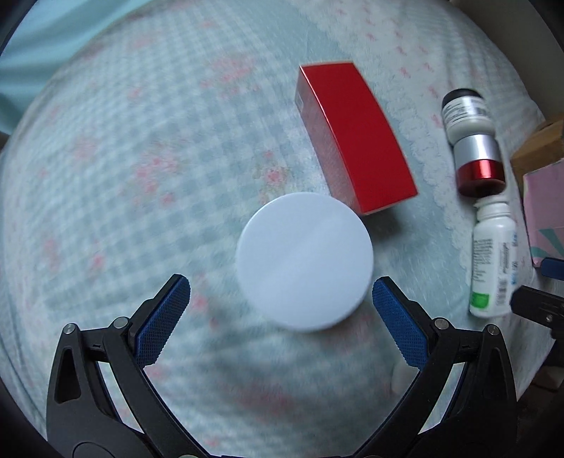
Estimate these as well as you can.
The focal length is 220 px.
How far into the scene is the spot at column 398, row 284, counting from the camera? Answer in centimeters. Somewhere near 13.8 cm.
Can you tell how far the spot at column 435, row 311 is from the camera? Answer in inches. It's about 5.3 in away.
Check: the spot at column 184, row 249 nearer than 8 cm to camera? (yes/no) No
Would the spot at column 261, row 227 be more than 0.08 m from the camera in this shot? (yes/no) Yes
